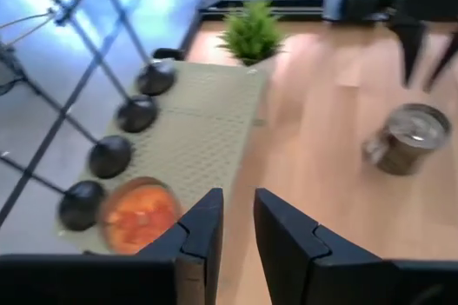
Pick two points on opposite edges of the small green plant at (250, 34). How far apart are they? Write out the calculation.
Actual span ≈ 9.9 cm
Edge pixels: (235, 11), (265, 58)
Span in the image = √((265 − 235)² + (58 − 11)²) = 56 px
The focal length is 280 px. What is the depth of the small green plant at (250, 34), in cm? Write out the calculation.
Depth = focal length × actual span / span in the image = 280 × 9.9 / 56 = 49.5 cm
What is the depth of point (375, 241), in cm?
40.3
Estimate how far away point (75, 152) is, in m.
1.79
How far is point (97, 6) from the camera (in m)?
2.68
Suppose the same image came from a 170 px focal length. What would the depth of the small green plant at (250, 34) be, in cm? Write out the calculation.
Depth = focal length × actual span / span in the image = 170 × 9.9 / 56 = 30.1 cm
